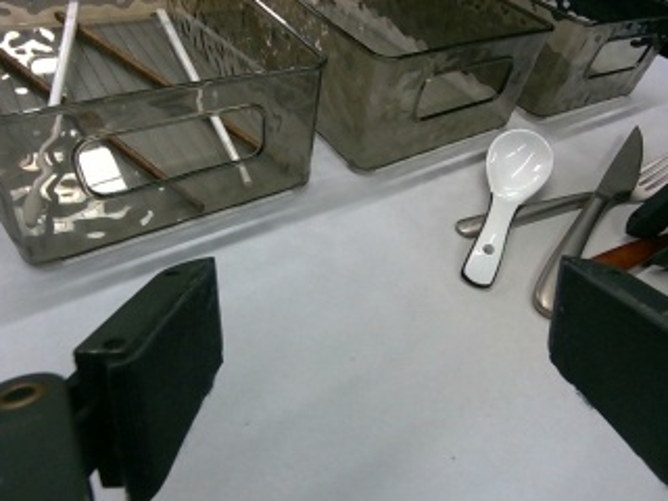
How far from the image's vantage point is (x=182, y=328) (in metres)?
0.079

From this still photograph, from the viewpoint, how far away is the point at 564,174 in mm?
318

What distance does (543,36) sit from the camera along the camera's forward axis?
292mm

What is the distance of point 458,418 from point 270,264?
114 mm

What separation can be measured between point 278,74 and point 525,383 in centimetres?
17.9

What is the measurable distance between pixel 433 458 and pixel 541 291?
10.9cm

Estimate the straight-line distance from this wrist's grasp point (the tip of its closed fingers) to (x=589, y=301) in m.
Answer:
0.046

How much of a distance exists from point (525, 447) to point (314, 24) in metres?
0.243

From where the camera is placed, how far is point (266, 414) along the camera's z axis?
0.178 meters

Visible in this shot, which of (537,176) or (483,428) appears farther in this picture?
(537,176)

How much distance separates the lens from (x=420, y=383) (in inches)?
7.67

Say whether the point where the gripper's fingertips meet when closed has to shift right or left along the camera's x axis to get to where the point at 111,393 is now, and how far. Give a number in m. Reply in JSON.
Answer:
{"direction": "left", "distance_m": 0.044}

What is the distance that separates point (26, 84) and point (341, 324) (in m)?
0.270

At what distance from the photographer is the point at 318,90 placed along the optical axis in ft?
0.744

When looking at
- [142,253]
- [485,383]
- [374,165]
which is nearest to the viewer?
[485,383]

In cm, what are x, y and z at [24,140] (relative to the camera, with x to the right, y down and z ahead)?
(-11.3, -4.0, 16.8)

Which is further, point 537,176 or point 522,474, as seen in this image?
point 537,176

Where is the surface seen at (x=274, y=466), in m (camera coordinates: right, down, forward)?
(-0.021, 0.079, 0.165)

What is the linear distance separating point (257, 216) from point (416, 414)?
0.133 meters

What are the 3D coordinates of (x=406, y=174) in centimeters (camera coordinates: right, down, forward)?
(4.7, -5.0, 29.4)

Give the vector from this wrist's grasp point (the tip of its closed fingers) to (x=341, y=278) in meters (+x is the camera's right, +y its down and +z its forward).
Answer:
(-0.010, 0.007, 0.116)

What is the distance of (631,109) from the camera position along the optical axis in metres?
0.404

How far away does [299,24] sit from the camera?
0.899 ft

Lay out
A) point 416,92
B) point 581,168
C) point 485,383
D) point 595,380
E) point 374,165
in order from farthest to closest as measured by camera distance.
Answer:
point 581,168 > point 374,165 > point 416,92 > point 485,383 > point 595,380

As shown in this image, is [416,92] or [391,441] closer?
[391,441]

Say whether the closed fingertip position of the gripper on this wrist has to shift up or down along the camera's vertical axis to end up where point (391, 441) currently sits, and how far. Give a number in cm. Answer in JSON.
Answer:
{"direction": "down", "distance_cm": 6.7}

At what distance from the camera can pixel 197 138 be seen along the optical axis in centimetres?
28.7
